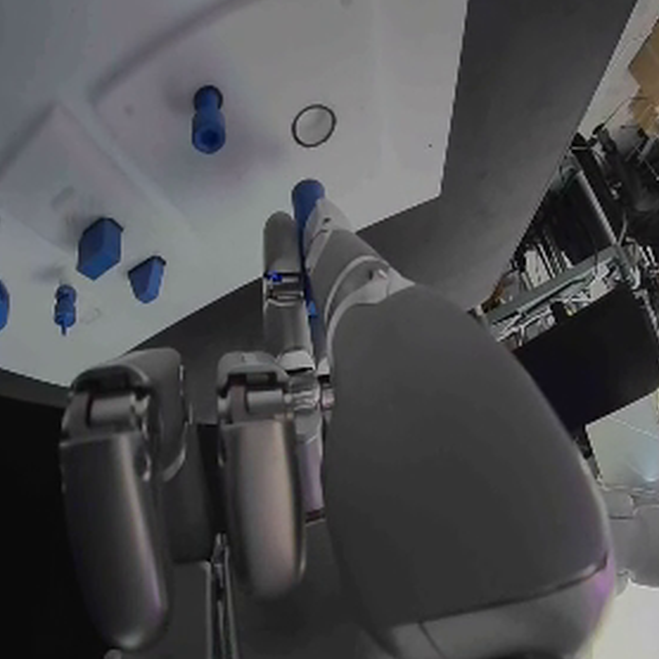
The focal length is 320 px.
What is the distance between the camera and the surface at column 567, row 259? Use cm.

119.2 cm

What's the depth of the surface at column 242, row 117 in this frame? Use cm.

13.2 cm

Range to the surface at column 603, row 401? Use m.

0.943 m

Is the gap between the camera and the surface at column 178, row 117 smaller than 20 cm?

Yes

